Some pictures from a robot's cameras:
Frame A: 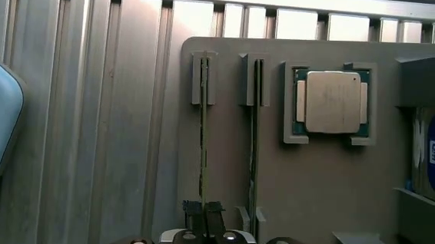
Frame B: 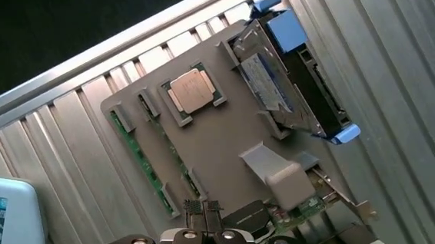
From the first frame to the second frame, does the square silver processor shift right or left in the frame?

left

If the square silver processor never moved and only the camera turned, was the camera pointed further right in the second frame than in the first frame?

yes

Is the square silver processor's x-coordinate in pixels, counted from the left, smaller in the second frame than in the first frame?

yes

